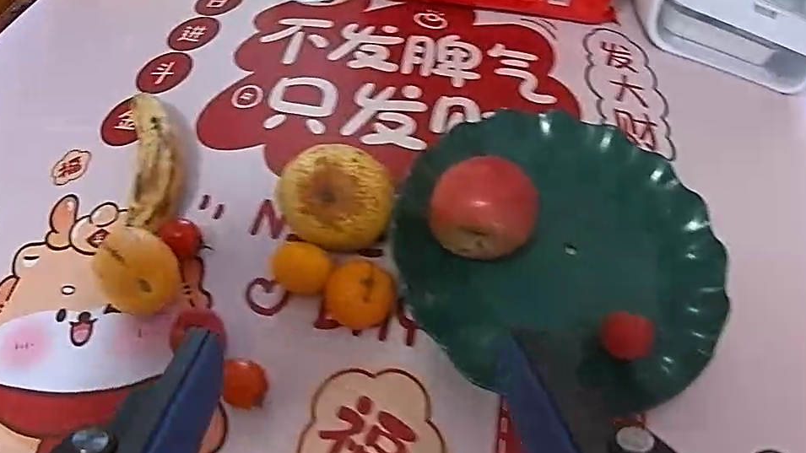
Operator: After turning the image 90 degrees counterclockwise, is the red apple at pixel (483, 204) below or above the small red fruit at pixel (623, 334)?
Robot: below
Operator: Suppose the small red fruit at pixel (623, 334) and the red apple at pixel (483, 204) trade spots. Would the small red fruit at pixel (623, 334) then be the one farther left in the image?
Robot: yes
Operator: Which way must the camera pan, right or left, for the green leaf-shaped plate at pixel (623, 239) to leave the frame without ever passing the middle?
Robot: left
